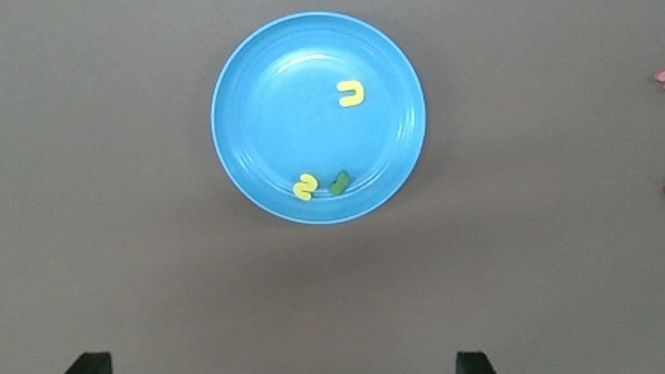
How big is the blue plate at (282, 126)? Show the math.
True span ≈ 19.7 cm
Opposite edges: (212, 117), (425, 117)
Apparent span = 425 - 212 = 213 px
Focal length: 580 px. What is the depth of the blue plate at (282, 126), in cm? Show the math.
Distance from the camera = focal length × true span / apparent span = 580 × 19.7 / 213 = 53.6 cm
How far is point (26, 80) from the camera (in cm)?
55.9
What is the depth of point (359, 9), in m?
0.546
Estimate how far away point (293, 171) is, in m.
0.564
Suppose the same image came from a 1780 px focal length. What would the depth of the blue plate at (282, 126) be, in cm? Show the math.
Distance from the camera = focal length × true span / apparent span = 1780 × 19.7 / 213 = 164.6 cm
